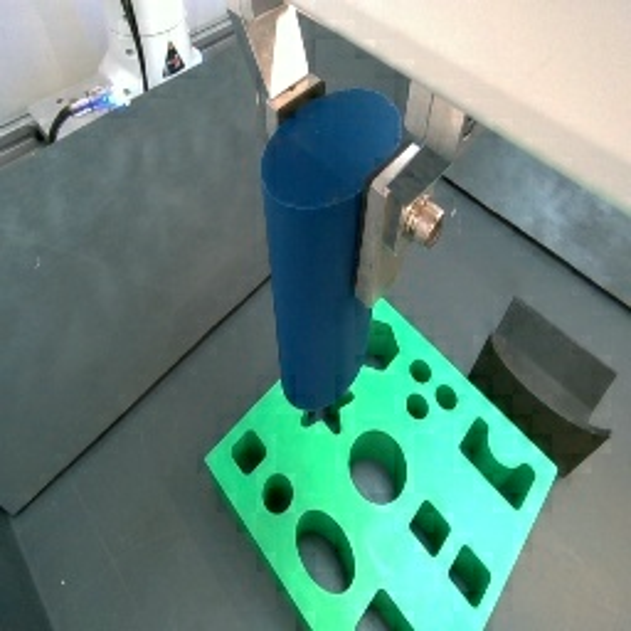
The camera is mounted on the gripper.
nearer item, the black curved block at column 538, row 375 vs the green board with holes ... the green board with holes
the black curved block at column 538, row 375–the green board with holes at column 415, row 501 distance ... 22 centimeters
